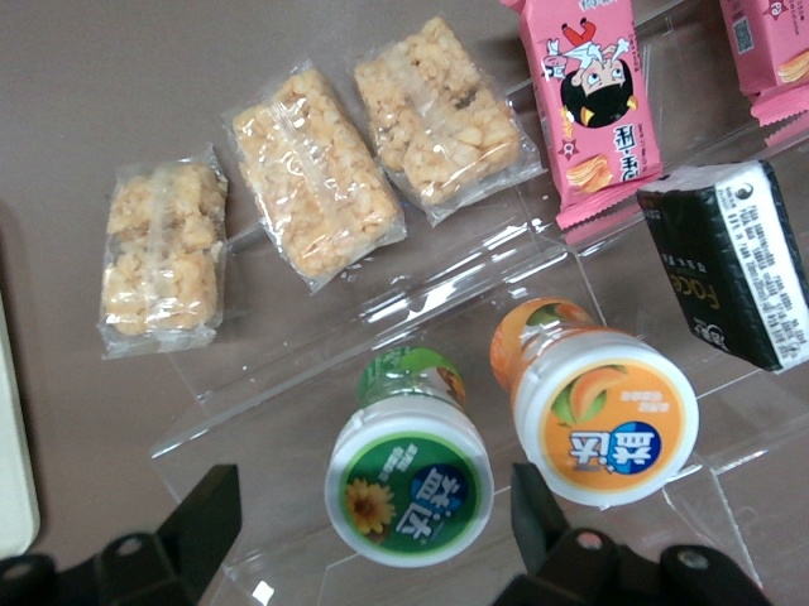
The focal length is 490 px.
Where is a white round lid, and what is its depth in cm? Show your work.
Pixel: (407, 489)
Edges: (409, 395), (409, 566)
Size in the image = 566 − 395 = 171 px
Actual size ≈ 5.5 cm
Depth = focal length × actual size / size in the image = 490 × 5.5 / 171 = 15.8 cm
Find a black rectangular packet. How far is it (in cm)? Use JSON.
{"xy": [736, 265], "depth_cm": 16.7}
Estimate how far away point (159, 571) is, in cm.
8.9
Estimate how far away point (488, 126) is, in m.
0.242
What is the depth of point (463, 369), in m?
0.318
